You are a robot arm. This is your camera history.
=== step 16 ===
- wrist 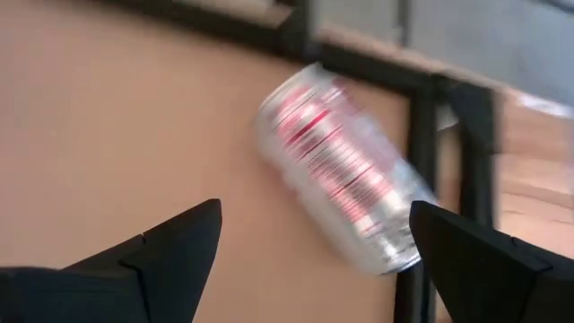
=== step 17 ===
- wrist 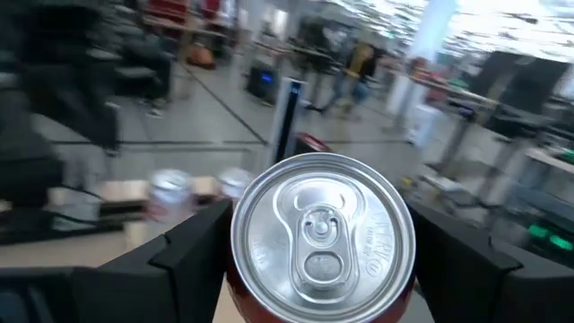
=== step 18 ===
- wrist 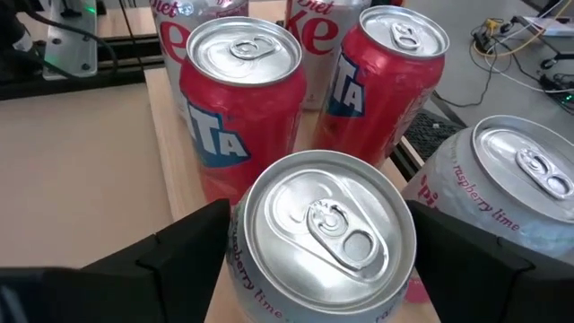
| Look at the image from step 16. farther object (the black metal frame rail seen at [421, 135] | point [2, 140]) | black metal frame rail seen at [421, 135] |
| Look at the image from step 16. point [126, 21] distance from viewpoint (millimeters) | 202 |
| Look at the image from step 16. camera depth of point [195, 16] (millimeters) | 212 |
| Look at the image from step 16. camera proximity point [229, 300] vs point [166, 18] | point [229, 300] |
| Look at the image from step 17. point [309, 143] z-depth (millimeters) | 2469 |
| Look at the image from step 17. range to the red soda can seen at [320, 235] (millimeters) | 83 |
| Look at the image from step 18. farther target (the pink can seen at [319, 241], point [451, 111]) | point [451, 111] |
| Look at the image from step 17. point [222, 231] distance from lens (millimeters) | 91 |
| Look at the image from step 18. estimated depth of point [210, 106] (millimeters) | 131 |
